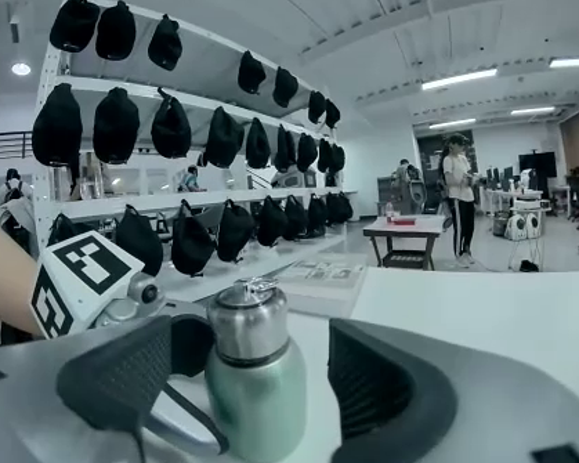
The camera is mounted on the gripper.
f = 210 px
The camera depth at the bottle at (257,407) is 4.4 inches.
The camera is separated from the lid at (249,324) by 4.3 inches.
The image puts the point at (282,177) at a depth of 71.3 inches.
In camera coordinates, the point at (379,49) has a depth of 89.0 inches.
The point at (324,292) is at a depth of 14.5 inches.
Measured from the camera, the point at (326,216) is 55.6 inches away.
